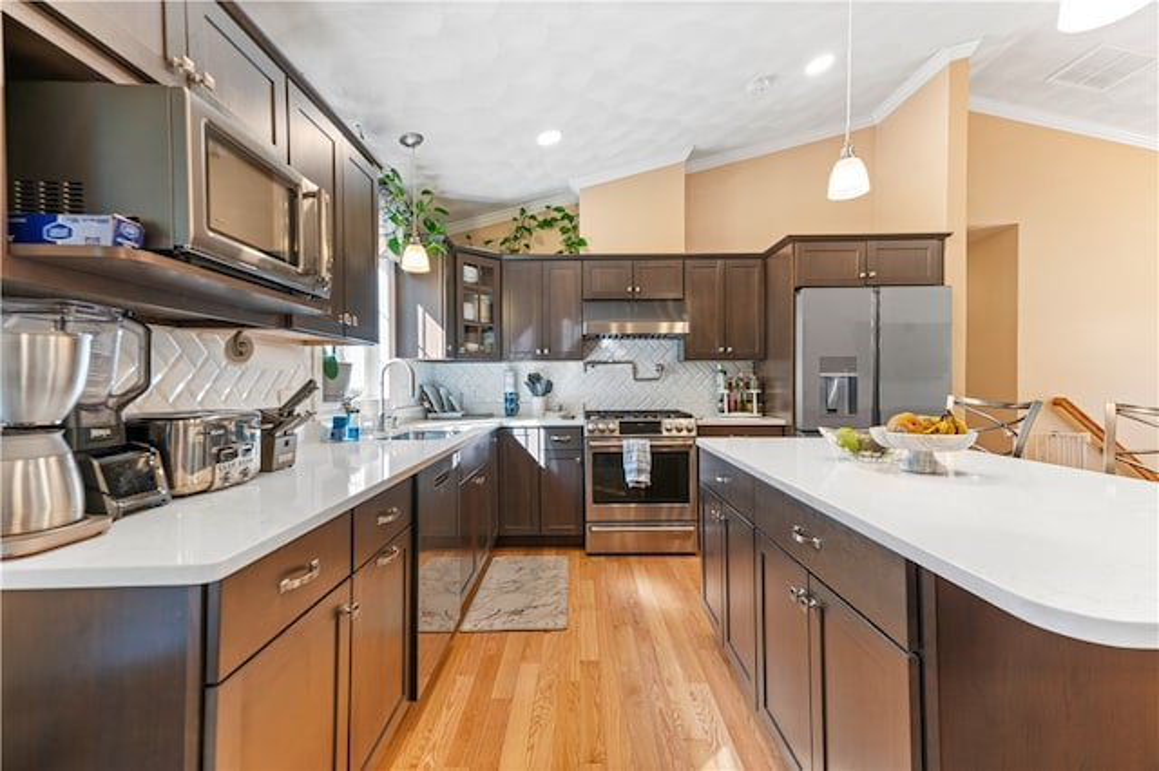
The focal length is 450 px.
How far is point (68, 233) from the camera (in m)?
0.805
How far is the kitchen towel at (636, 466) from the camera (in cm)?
318.9
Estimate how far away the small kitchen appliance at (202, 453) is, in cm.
116.9
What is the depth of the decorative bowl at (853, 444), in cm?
147.0
